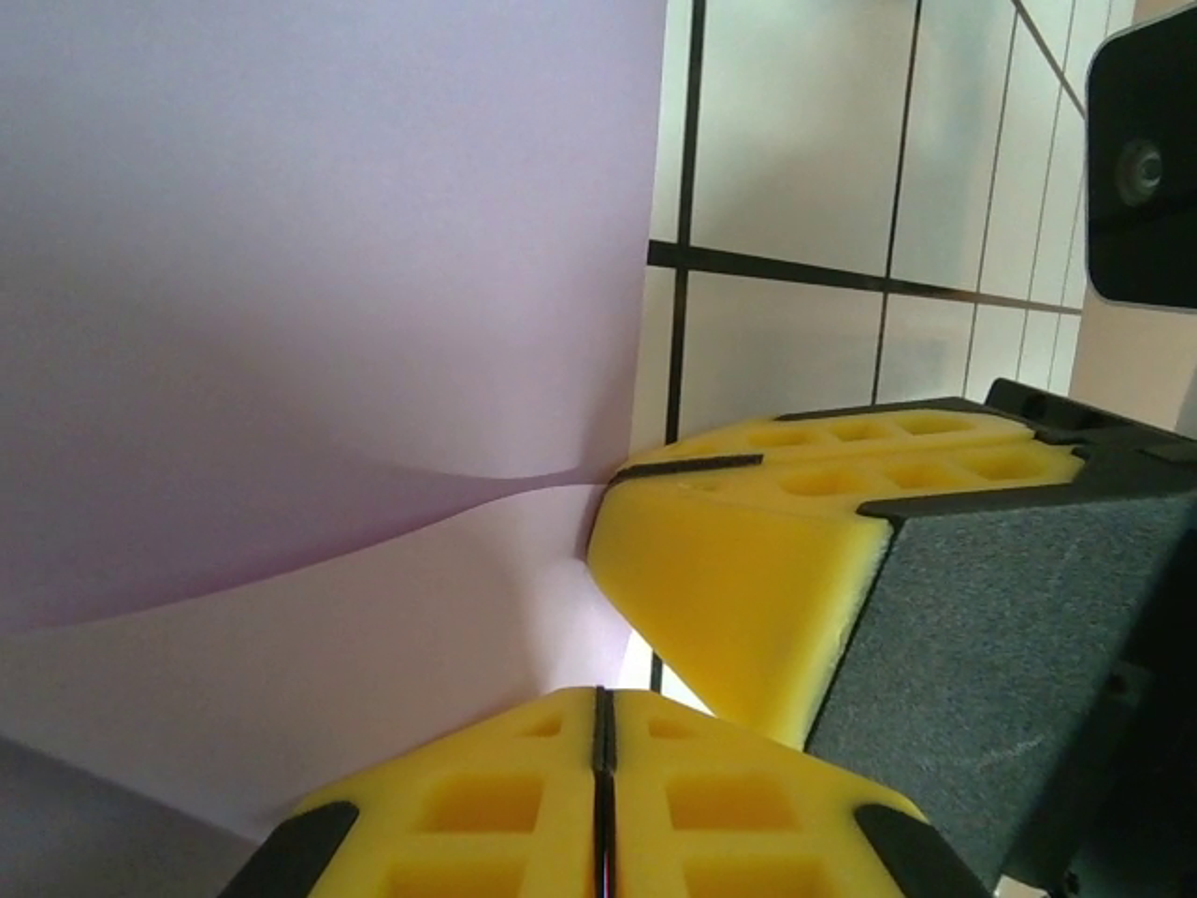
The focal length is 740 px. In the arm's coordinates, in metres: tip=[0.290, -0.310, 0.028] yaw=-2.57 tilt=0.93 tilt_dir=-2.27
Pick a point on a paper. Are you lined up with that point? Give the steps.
Paper: pixel (227, 702)
Spot straight below the gripper: (499, 675)
Offset right in the picture ≈ -0.037 m
Offset up in the picture ≈ 0.012 m (measured in the arm's xy plane; from this camera angle, the point appears below the landing spot)
Picture right, in the arm's axes = (cos(yaw), sin(yaw)) = (cos(-2.57), sin(-2.57)) = (-0.841, -0.541)
Picture up, in the arm's axes = (-sin(yaw), cos(yaw)) = (0.541, -0.841)
Move = offset right × picture right + offset up × picture up = -0.037 × (-0.841, -0.541) + 0.012 × (0.541, -0.841) = (0.038, 0.010) m
New position = tip + move = (0.290, -0.310) + (0.038, 0.010) = (0.328, -0.300) m
Distance to move = √(0.038² + 0.010²) = 0.039 m
Lined up (within 0.02 m)? 0.039 ≥ 0.02, so no
